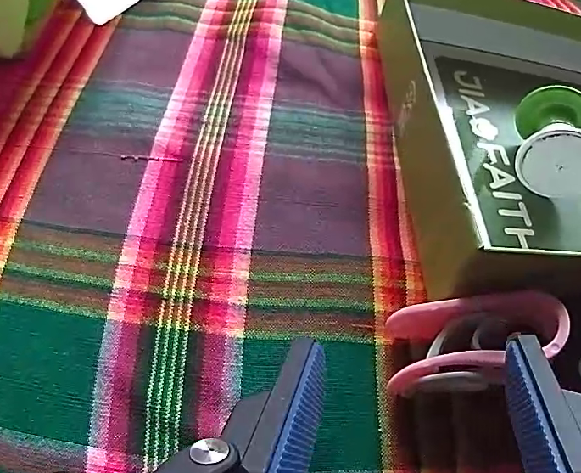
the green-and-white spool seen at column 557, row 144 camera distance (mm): 164
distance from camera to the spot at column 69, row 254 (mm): 149
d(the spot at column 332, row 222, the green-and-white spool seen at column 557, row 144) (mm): 84
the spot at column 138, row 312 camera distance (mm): 143
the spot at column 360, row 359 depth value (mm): 142
